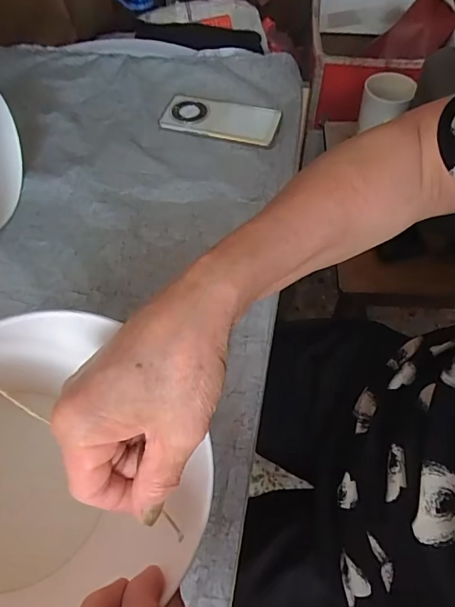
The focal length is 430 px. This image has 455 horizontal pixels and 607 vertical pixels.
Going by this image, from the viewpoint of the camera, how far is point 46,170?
0.541 m

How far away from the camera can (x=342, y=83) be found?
113.7 centimetres

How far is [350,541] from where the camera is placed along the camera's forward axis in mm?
362

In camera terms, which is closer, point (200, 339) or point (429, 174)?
point (200, 339)

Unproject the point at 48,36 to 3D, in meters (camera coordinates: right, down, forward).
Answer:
(-0.469, -0.698, 1.122)

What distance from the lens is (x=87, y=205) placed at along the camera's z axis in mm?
510

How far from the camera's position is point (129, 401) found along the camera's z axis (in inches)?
7.70

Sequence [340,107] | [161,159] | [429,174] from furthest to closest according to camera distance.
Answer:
[340,107]
[161,159]
[429,174]

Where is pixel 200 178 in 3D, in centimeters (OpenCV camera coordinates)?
(-3.4, -15.6, 53.6)

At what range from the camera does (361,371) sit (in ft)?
1.508

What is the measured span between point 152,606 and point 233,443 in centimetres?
17.2

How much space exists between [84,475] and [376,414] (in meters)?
0.282

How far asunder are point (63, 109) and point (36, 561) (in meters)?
0.558

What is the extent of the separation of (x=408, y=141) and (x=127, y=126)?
415 mm

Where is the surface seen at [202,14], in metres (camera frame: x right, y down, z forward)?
(-0.059, -0.697, 1.037)

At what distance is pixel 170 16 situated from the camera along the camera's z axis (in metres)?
1.020

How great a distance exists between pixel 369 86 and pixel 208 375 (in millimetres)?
706

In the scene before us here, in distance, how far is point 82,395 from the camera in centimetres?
19.5

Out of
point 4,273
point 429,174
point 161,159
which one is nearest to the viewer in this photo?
point 429,174

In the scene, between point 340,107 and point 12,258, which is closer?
point 12,258

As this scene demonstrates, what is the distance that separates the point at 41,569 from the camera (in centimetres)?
29.6

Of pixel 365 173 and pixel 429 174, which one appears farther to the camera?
pixel 429 174

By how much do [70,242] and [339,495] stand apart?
1.247ft
